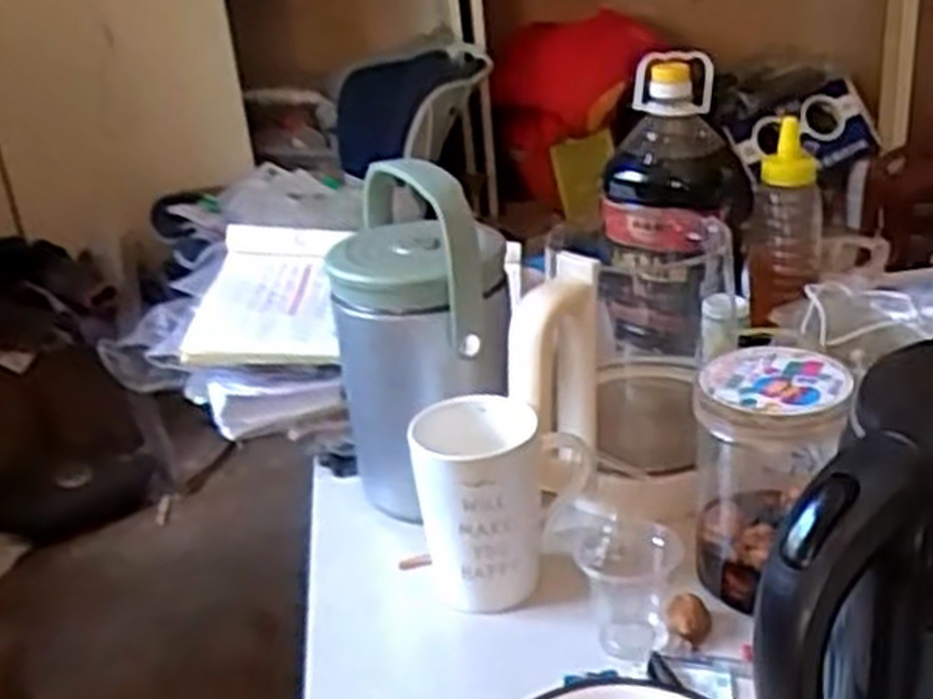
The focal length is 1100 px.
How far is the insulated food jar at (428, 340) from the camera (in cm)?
81.5
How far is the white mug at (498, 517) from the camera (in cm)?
72.7
